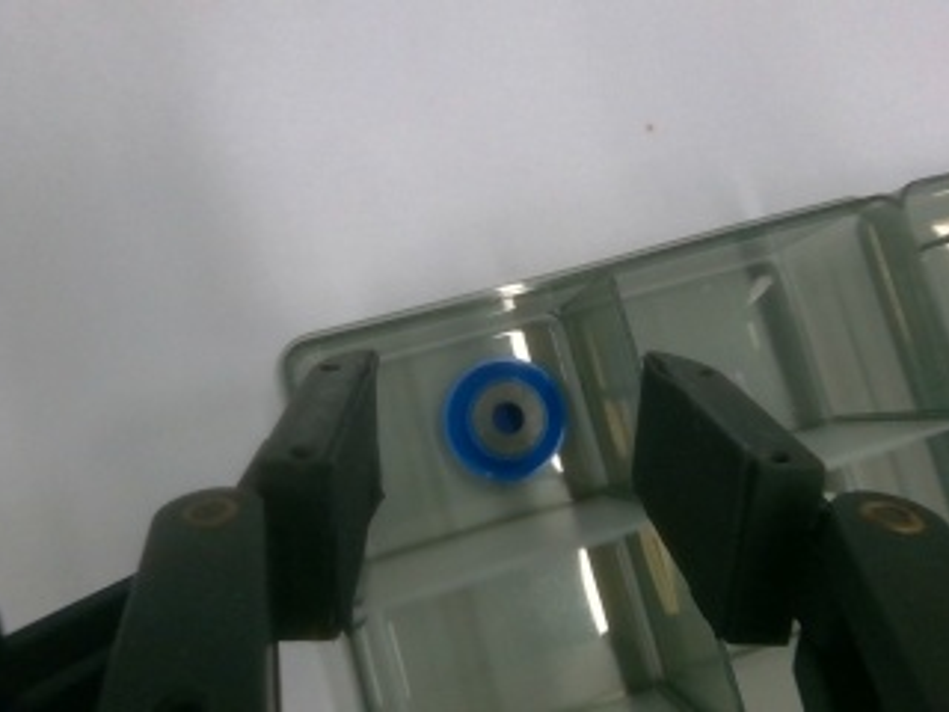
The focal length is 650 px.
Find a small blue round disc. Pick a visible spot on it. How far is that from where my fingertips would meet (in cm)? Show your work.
Where the fingertips would meet: pixel (499, 405), depth ≈ 11.2 cm
Small blue round disc: pixel (505, 419), depth ≈ 15.3 cm
Ahead = object depth − fingertip depth = 15.3 − 11.2 = 4.1 cm
Right of the fingertips ≈ 0.5 cm
Down from the fingertips ≈ 0.6 cm
Total distance = √(ahead² + right² + down²) = √(4.1² + 0.5² + 0.6²) = 4.2 cm
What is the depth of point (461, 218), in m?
0.17
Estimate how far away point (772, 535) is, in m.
0.07
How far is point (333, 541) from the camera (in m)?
0.07
